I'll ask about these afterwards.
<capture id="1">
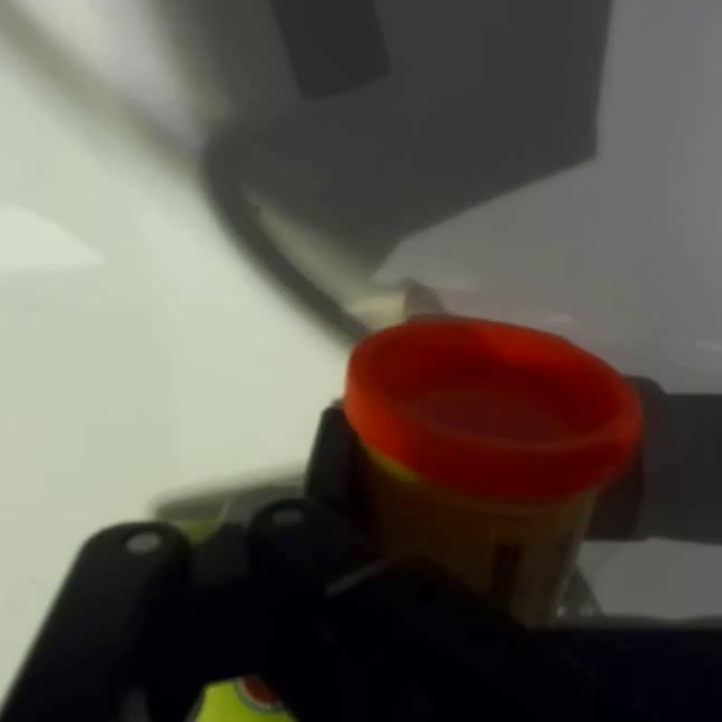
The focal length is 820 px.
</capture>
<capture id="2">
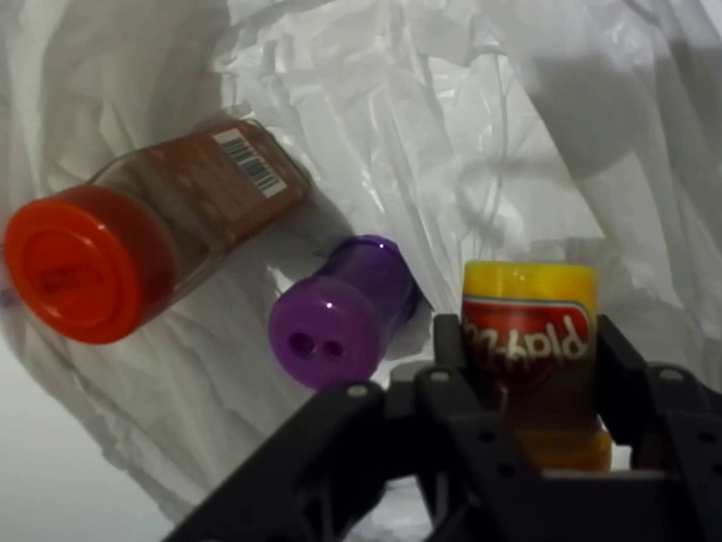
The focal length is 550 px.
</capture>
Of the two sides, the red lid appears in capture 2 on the left.
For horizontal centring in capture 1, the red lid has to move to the left.
